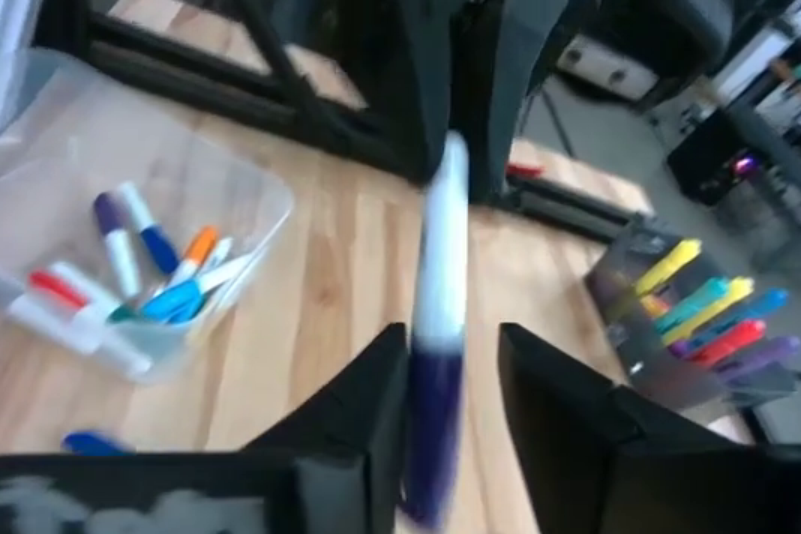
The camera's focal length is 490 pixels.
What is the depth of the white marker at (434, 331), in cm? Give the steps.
Actual size ≈ 1.0 cm
Edge pixels: (411, 330), (463, 333)
Size in the image = sqrt((463 - 411)^2 + (333 - 330)^2) = 52 px
Distance from the camera = focal length * actual size / size in the image = 490 * 1.0 / 52 = 9.4 cm
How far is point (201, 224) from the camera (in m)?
0.377
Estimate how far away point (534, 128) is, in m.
2.914
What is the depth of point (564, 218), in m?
0.605
